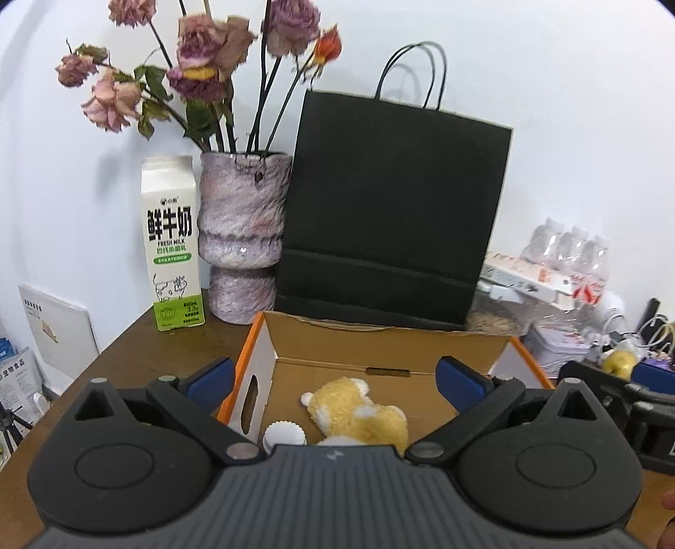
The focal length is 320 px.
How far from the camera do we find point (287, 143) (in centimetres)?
45.1

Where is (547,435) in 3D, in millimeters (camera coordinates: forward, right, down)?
(55, 50, 36)

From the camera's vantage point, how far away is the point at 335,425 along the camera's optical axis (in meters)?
0.25

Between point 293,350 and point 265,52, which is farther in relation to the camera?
point 293,350

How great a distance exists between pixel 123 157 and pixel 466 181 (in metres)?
0.59

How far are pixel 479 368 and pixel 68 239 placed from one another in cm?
89.5

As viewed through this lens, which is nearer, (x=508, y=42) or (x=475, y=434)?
(x=475, y=434)

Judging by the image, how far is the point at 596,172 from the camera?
393mm

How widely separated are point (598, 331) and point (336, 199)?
546 mm

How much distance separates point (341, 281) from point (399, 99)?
0.28 meters

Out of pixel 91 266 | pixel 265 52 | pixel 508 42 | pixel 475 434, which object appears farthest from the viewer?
pixel 91 266

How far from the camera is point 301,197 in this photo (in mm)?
370

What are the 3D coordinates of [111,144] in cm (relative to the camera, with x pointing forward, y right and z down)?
(46.4, -44.6, -27.1)

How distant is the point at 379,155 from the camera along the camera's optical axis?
1.123ft

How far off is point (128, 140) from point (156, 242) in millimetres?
296

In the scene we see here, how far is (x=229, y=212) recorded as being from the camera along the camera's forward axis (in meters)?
0.36

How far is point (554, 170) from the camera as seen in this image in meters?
0.41

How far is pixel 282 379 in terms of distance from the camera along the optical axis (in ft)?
1.17

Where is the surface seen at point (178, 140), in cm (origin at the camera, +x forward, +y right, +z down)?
(45.6, -27.2, -24.3)

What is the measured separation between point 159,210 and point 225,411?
0.851 ft

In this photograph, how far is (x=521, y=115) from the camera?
1.260ft

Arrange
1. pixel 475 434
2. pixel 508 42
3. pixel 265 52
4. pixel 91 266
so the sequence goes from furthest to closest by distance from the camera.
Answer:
pixel 91 266, pixel 508 42, pixel 265 52, pixel 475 434

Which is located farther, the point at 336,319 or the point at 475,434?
the point at 336,319
